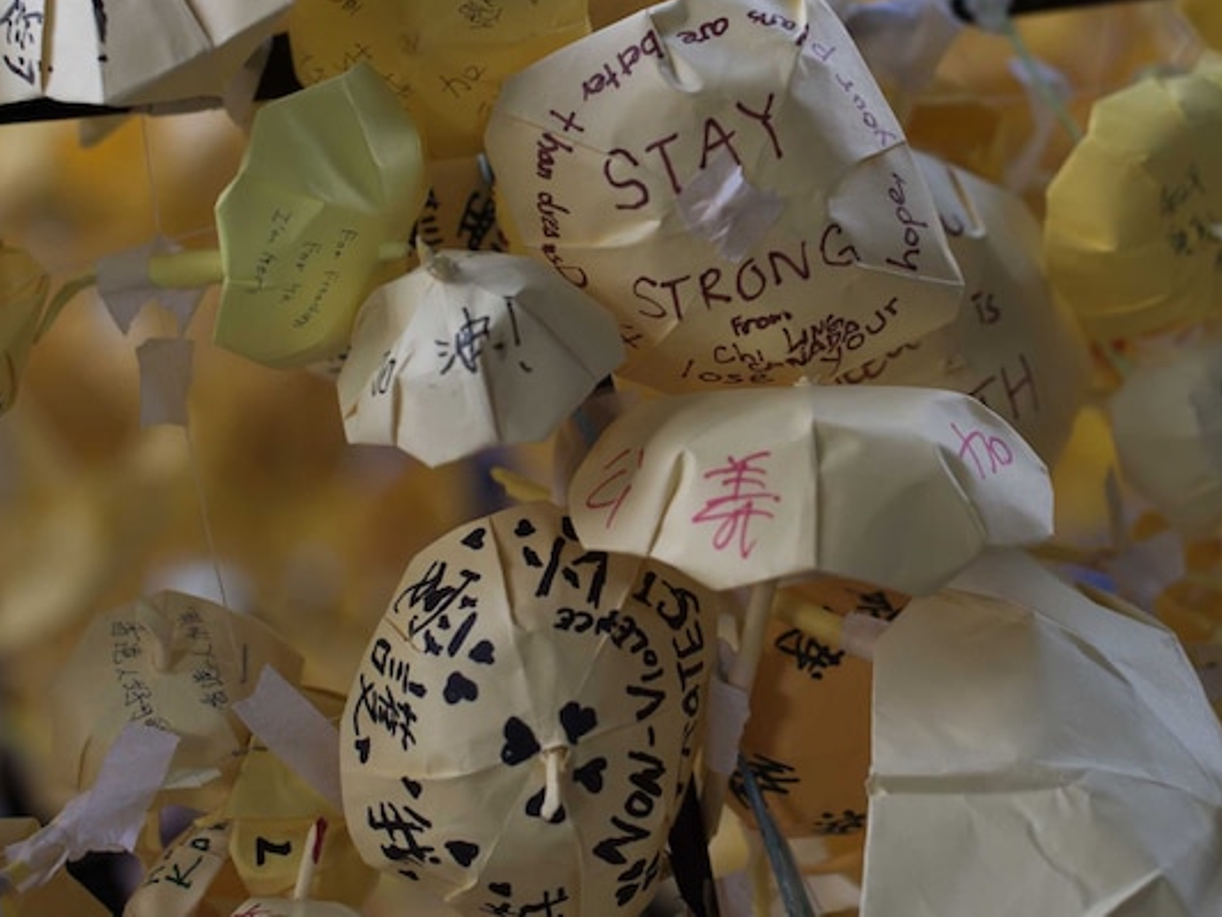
Tell me how long the miniature origami umbrella @ (x=811, y=483) is, end to end. Report lengths in millimetres.
Answer: 105
